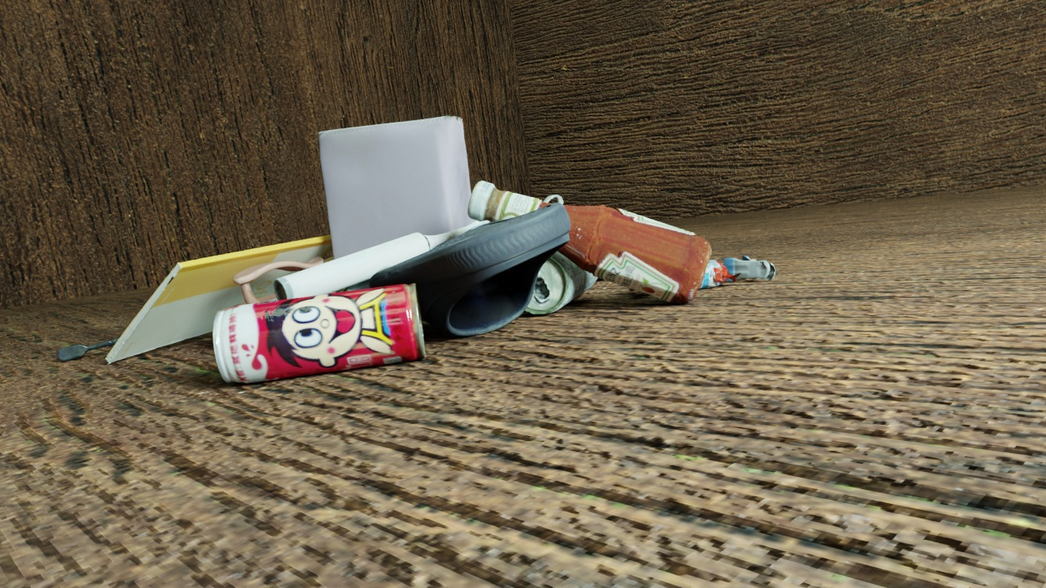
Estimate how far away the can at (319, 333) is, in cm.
50.9
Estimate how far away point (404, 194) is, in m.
0.720
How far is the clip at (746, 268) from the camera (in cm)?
72.9
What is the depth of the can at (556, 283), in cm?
72.4
